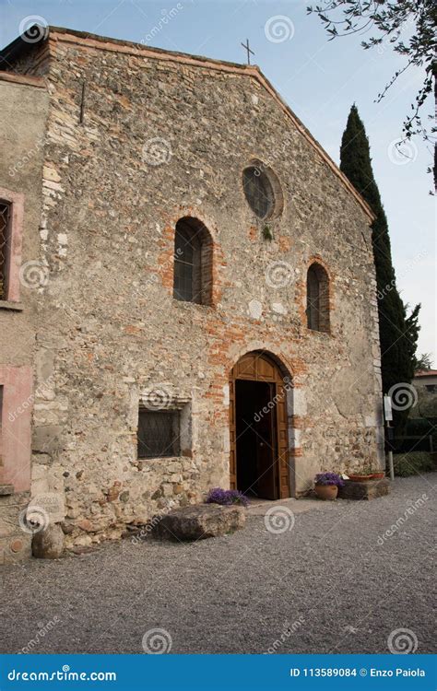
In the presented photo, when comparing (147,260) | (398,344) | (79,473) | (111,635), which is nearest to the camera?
(111,635)

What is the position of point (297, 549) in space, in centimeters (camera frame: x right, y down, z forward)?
(96, 248, 648)

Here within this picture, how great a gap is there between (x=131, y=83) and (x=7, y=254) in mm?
3556

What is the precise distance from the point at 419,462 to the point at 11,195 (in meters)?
12.7

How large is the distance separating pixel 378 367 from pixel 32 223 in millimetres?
9040

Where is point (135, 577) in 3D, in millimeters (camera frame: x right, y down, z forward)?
(-834, 2317, 5320)

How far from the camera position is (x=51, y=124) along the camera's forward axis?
22.6ft

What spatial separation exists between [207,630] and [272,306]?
6.81 metres

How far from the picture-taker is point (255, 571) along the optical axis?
5.51m

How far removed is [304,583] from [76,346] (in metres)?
3.90

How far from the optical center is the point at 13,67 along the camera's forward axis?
772cm

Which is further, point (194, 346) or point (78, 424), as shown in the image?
point (194, 346)

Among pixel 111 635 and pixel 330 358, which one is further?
pixel 330 358

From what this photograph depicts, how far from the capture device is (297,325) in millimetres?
10500

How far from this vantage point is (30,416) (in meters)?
6.23

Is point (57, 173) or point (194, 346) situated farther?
point (194, 346)

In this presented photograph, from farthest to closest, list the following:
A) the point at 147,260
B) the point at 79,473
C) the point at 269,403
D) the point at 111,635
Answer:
the point at 269,403 > the point at 147,260 > the point at 79,473 > the point at 111,635

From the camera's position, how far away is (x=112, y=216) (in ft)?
24.5

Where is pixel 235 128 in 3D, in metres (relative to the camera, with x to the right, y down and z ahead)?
(0.32, -4.01, 9.84)

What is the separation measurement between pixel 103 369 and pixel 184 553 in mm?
2543

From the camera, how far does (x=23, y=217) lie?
6.46 m

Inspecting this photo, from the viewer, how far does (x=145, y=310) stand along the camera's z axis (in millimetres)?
7711

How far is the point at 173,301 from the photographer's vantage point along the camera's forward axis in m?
8.19
